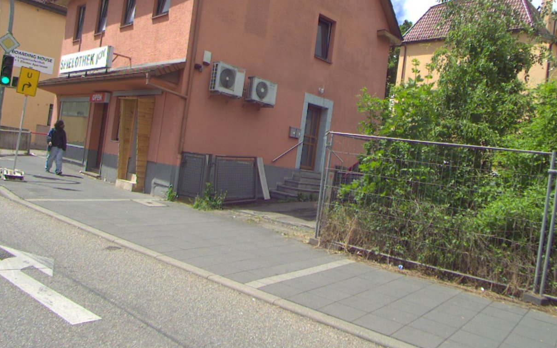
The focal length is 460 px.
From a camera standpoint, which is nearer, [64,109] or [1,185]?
[1,185]

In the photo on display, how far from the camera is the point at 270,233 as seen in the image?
8619 mm

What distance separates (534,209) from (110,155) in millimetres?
11932

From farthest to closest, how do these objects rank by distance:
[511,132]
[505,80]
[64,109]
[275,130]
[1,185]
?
[64,109]
[275,130]
[1,185]
[505,80]
[511,132]

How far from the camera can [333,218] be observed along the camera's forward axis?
26.0ft

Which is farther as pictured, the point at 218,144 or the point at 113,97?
the point at 113,97

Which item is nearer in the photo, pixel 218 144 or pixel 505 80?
pixel 505 80

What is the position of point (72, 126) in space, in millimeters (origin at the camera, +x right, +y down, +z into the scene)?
(-7672, -1715, 17085)

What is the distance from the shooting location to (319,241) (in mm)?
7882

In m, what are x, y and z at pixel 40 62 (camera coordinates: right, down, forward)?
(-14.77, -6.65, 28.43)

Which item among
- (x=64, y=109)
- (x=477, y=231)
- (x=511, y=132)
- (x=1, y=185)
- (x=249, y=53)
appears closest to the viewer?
(x=477, y=231)

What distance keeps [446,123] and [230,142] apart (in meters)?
6.20

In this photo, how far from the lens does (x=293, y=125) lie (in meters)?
14.3

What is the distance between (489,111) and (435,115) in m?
1.14

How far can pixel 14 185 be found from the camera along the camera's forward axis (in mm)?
10670

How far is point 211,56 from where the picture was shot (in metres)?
11.9

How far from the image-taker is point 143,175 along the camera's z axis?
12.4m

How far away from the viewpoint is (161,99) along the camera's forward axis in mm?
12217

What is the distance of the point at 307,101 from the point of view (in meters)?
14.5

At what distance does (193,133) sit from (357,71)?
7.13 m

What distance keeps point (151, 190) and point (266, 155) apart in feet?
11.4

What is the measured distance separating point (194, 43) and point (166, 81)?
46.6 inches

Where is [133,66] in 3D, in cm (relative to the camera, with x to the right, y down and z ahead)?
(-435, -310, 1366)
